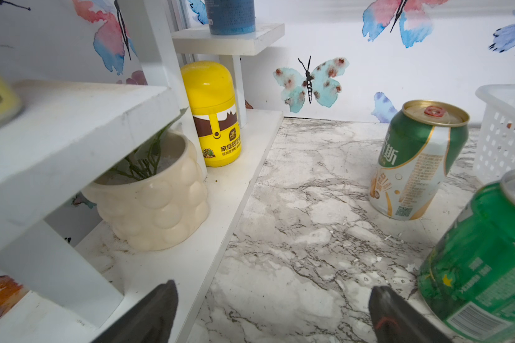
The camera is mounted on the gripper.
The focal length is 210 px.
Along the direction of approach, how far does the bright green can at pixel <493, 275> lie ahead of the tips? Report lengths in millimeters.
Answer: 23 mm
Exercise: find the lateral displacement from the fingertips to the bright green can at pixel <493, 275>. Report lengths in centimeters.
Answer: right 13.2 cm
